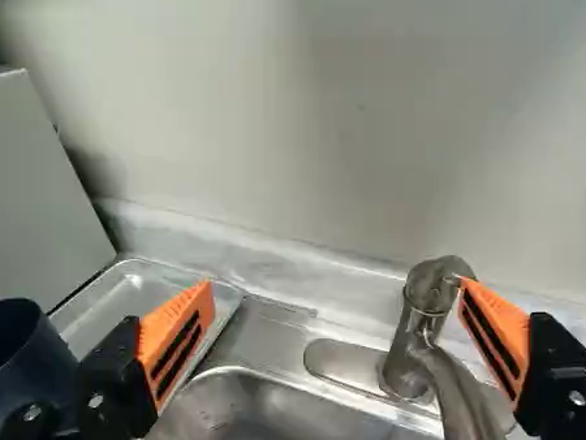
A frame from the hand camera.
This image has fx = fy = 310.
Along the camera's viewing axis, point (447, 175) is 32.1 centimeters out.
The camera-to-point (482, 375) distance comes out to 37.2 centimeters.
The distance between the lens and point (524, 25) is 22.7 centimeters.
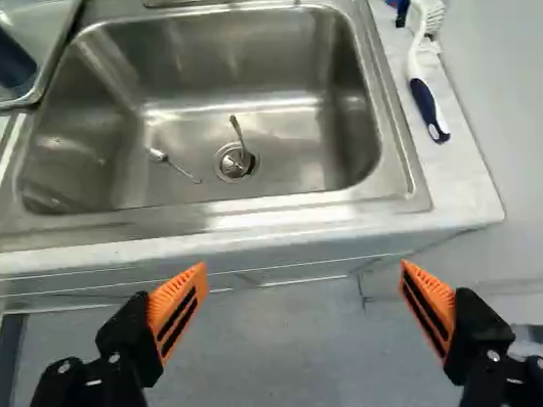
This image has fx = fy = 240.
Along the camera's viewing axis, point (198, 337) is 108.8 centimeters out.
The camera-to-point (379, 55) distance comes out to 40.9 centimeters.
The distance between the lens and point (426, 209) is 30.1 centimeters.
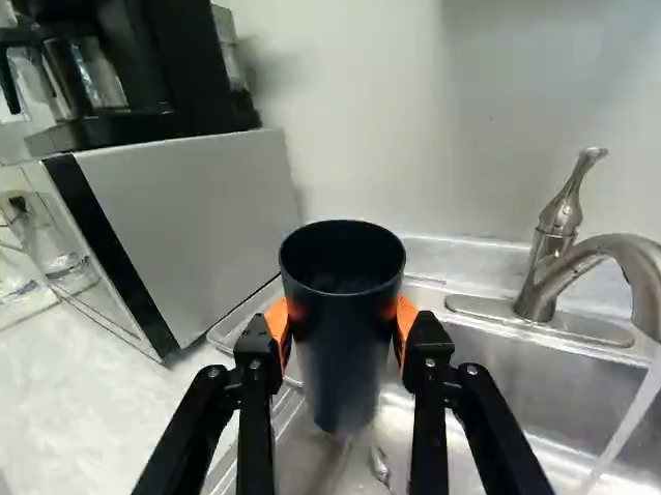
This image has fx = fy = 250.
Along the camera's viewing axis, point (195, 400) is 10.7 centimeters out.
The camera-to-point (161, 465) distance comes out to 8.2 centimeters.
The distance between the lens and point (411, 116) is 45.5 centimeters.
